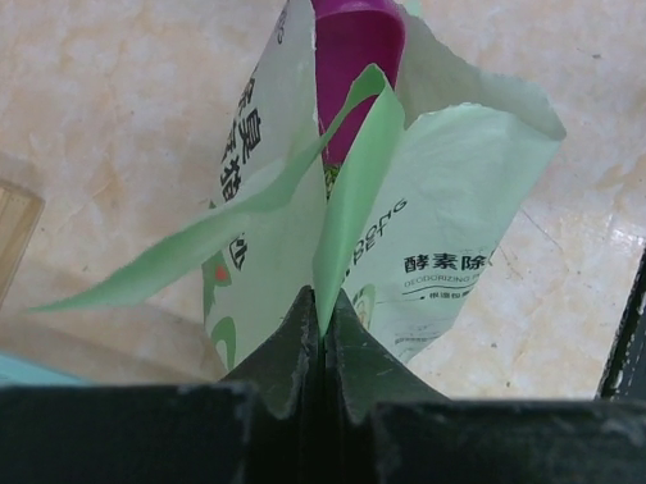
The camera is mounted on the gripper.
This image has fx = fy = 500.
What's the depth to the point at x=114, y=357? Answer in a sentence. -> The point at x=114, y=357 appears at a camera distance of 43.3 cm.
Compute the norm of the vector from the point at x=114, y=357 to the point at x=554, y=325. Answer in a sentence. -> The point at x=554, y=325 lies at a distance from the point at x=114, y=357 of about 37.0 cm.
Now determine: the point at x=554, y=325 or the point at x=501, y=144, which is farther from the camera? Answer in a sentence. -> Of the point at x=554, y=325 and the point at x=501, y=144, the more remote from the camera is the point at x=554, y=325.
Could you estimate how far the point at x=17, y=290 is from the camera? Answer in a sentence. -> The camera sees the point at x=17, y=290 at a depth of 44.9 cm.
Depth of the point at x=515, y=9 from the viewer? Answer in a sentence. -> The range from the camera to the point at x=515, y=9 is 43.8 cm.
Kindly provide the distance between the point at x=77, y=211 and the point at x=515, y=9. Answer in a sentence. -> The straight-line distance between the point at x=77, y=211 and the point at x=515, y=9 is 43.4 cm.
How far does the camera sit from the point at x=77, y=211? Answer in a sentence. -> The point at x=77, y=211 lies at roughly 45.4 cm from the camera.
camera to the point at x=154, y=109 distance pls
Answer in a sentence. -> The image puts the point at x=154, y=109 at a depth of 45.9 cm.
